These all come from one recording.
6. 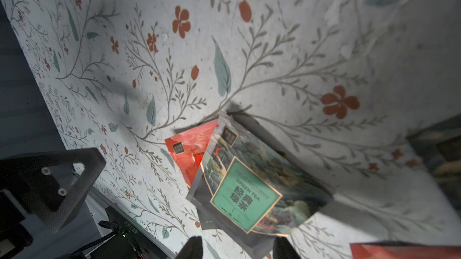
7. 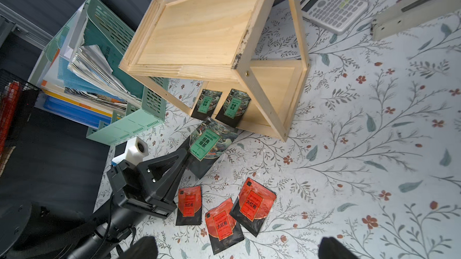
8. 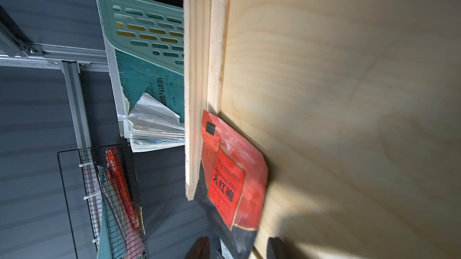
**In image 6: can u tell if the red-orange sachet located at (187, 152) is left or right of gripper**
left

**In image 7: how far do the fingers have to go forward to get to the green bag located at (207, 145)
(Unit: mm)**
187

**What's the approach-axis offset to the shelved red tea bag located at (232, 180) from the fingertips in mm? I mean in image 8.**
34

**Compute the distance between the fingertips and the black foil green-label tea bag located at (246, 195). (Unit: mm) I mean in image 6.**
31

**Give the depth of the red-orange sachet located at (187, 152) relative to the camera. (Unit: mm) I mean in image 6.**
146

